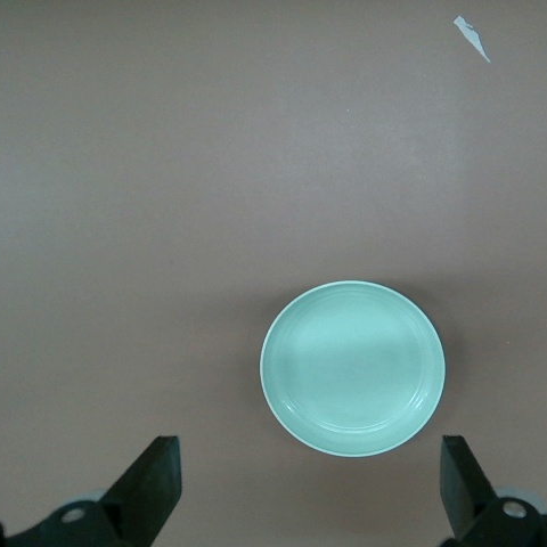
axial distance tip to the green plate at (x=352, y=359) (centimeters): 32
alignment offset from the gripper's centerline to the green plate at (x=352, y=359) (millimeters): right by 24, then down by 56
